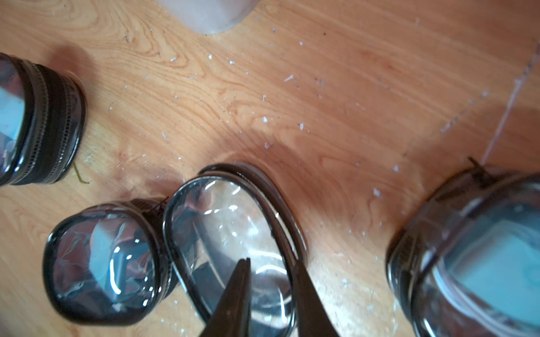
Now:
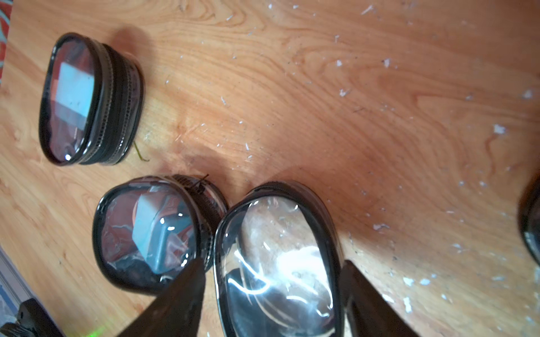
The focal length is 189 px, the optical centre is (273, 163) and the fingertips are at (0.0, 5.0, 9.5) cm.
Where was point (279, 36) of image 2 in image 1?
[217, 85]
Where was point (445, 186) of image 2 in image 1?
[339, 233]
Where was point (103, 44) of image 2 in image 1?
[39, 66]
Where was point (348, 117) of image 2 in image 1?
[270, 167]
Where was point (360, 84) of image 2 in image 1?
[280, 140]
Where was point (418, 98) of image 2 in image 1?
[323, 160]
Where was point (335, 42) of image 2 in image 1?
[262, 101]
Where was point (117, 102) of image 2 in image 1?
[54, 126]
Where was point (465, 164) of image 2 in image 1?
[353, 216]
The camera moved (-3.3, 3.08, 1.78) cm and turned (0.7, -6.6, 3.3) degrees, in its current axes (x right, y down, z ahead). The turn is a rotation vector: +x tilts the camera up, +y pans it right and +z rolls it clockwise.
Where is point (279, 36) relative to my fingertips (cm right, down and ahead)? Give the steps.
Same point in image 1: (217, 85)
Lens distortion: small
Without the rotation = (217, 85) rotated by (-0.7, 6.6, -3.3) degrees = (236, 92)
Disparity in y = 92 - 36 = 56 px
Pixels from centre = 92 - 163 = -71 px
Depth = (focal length × move down - pixels from centre × move ahead) / disparity = (189 × 3.08 - (-71) × 1.78) / 56 = (582.12 - (-126.38)) / 56 = 708.5 / 56 = 12.7 cm
Right of the camera ≈ 0.4 cm
Down from the camera ≈ -8.0 cm
Offset = (right, down, depth) - fingertips = (0.4, -8.0, 12.7) - (0.0, 5.0, 9.5) = (0.4, -13.0, 3.2) cm
Is that point where the fingertips would close? no
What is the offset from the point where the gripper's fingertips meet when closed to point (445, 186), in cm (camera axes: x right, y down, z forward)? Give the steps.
Same point in image 1: (339, 233)
Lens distortion: small
Without the rotation = (339, 233) rotated by (-0.7, 6.6, -3.3) degrees = (369, 234)
Disparity in x = 369 - 445 = -76 px
Pixels from centre = 369 - 273 = 96 px
Depth = (focal length × move right - pixels from centre × move ahead) / disparity = (189 × (-3.3) - 96 × 1.78) / (-76) = (-623.7 - 170.88) / (-76) = -794.58 / (-76) = 10.5 cm
Right of the camera = (x - centre x) × depth / focal length = (445 - 273) × 10.5 / 189 = 9.6 cm
Down from the camera = (y - centre y) × depth / focal length = (186 - 163) × 10.5 / 189 = 1.3 cm
Offset = (right, down, depth) - fingertips = (9.6, 1.3, 10.5) - (0.0, 5.0, 9.5) = (9.6, -3.7, 1.0) cm
Is that point where the fingertips would close? no
